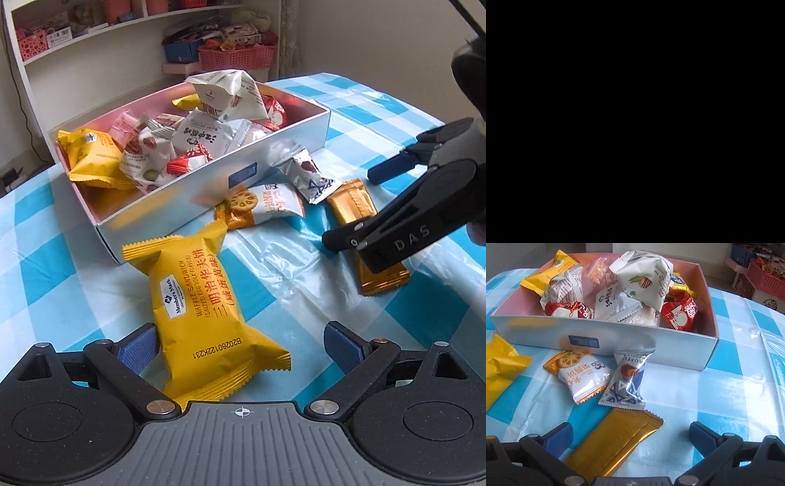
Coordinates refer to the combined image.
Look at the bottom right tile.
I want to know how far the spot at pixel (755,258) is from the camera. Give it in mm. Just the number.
767
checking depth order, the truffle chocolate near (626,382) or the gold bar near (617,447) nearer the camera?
gold bar
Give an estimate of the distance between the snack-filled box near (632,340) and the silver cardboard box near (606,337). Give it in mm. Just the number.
24
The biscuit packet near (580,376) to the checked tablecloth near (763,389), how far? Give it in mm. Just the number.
195
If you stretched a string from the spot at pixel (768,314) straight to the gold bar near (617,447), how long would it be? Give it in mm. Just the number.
356
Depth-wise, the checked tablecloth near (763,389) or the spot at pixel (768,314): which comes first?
checked tablecloth near (763,389)
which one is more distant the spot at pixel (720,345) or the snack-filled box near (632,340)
spot at pixel (720,345)
